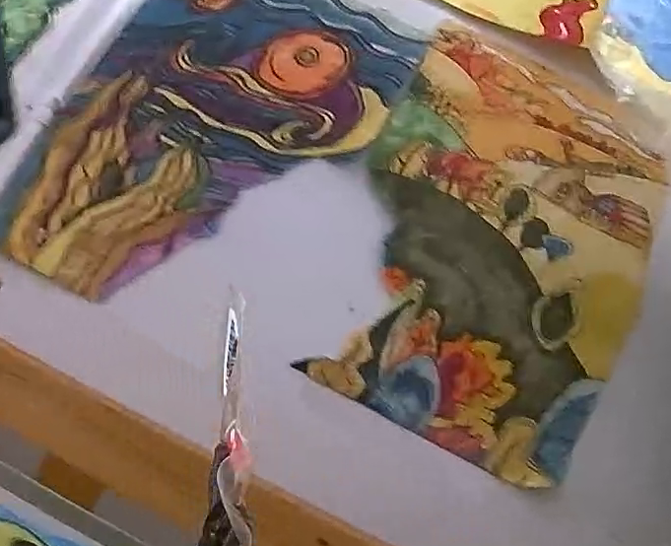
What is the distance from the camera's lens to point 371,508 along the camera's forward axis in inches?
21.72

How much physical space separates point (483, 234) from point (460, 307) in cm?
6.7

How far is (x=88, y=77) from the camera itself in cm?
62.8

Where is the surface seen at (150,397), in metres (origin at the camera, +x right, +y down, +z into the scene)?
(-0.145, 0.097, 0.560)

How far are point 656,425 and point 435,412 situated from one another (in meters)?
0.204

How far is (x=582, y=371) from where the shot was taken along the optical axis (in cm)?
59.6

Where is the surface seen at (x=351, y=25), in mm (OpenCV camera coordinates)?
(20, -233, 667)

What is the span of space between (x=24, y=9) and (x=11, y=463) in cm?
44.3

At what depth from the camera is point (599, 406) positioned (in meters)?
0.590

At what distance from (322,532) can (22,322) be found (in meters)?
0.298

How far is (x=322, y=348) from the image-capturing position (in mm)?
583

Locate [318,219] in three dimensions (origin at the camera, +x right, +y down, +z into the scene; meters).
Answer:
(-0.013, -0.044, 0.610)

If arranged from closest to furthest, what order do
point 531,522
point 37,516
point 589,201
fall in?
point 37,516
point 531,522
point 589,201

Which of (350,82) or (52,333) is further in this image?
(350,82)

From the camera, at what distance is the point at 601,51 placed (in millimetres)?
627

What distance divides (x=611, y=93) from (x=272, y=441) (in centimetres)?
46.0

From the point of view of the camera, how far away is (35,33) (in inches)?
25.16

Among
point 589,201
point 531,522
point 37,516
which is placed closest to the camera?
point 37,516

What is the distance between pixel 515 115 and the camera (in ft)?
2.149

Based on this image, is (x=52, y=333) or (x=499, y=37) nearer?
(x=52, y=333)

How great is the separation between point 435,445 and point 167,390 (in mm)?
216

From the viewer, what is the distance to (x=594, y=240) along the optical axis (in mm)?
627

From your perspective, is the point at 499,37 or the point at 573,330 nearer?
the point at 573,330
